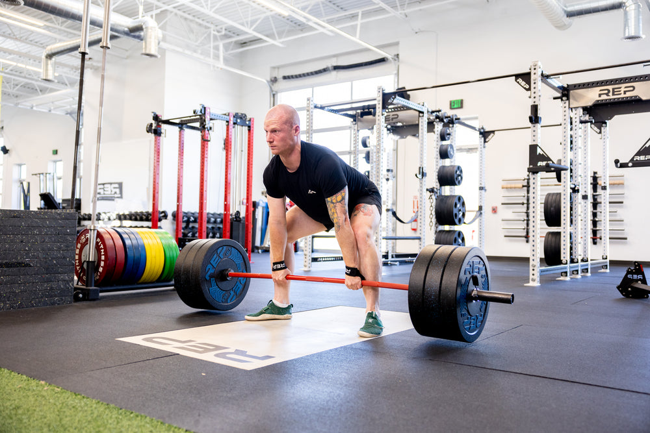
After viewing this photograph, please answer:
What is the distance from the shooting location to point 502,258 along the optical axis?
8664 millimetres

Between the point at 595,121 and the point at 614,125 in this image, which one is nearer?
the point at 595,121

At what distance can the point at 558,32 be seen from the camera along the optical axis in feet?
27.0

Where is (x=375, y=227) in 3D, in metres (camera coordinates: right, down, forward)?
(0.23, 0.05, 2.35)

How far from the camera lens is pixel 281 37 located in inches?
441

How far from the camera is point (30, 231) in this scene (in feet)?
9.60

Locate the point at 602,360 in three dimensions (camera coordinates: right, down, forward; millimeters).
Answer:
(997, 519, 1819)

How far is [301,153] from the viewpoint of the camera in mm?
2223

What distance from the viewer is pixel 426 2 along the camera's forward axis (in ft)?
30.4

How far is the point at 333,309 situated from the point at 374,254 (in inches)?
34.9

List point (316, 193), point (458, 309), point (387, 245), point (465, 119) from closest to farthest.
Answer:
point (458, 309), point (316, 193), point (387, 245), point (465, 119)

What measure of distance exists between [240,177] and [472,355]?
9445 mm

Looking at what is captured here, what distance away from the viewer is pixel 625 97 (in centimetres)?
504

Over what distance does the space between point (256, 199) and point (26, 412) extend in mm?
10358

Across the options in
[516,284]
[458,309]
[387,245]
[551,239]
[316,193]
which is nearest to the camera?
[458,309]

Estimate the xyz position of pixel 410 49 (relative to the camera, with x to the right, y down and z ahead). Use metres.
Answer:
(1.63, -3.19, 9.62)

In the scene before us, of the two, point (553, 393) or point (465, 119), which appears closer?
point (553, 393)

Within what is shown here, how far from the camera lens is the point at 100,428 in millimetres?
1164

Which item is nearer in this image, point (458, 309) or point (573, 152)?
point (458, 309)

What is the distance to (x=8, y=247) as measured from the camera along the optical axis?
2805mm

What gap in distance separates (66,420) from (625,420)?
1.33 m

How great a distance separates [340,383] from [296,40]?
10.7m

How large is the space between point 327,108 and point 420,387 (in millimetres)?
4862
